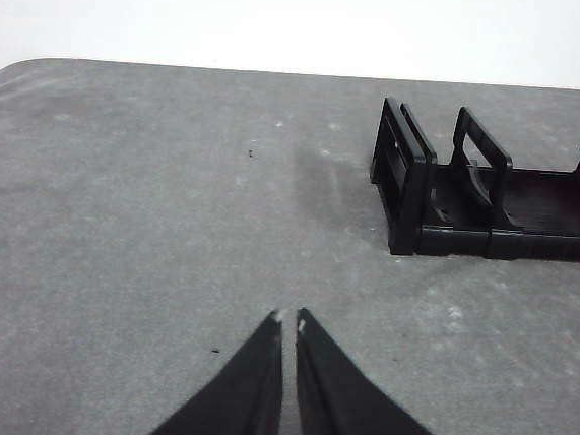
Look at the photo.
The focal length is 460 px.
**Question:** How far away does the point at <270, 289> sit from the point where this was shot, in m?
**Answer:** 0.303

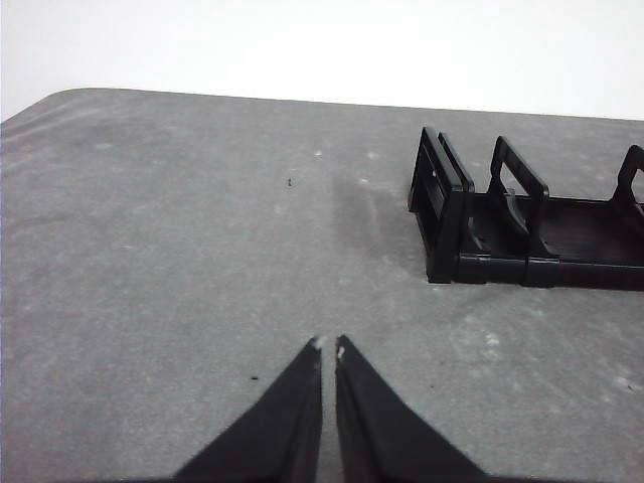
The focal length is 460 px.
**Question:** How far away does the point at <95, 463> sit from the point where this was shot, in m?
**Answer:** 0.211

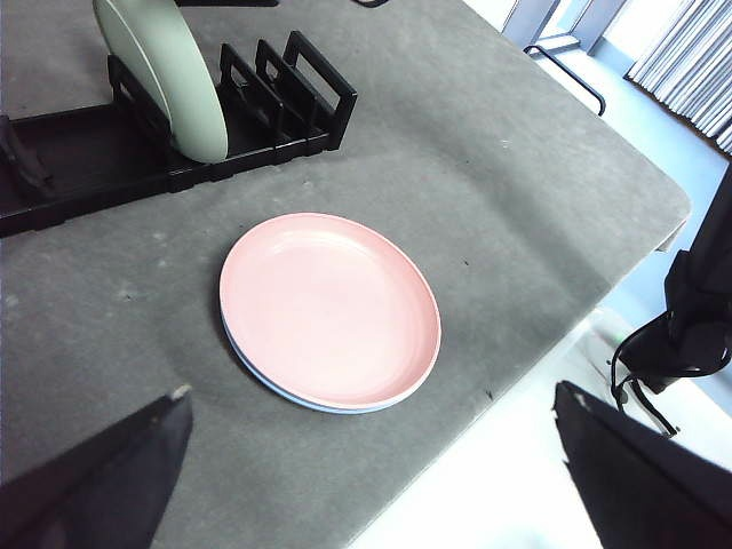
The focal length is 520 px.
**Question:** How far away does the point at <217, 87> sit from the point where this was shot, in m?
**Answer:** 0.610

